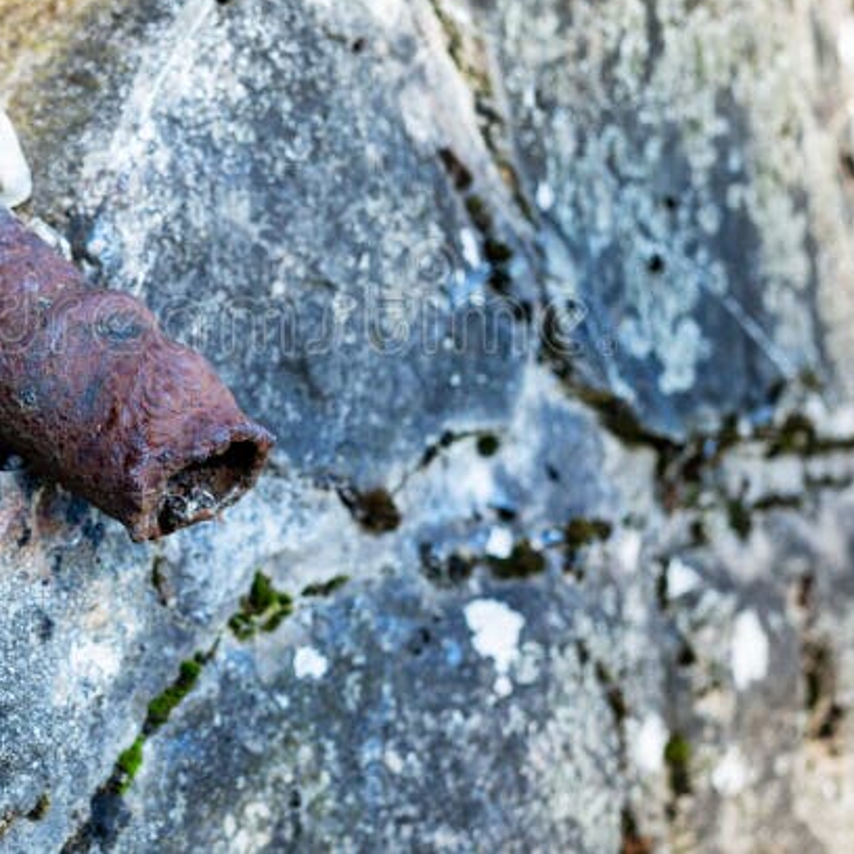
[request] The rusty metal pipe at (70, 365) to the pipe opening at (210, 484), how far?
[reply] 59 mm
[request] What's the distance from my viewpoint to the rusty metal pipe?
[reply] 762 mm
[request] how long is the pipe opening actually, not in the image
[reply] 42 mm
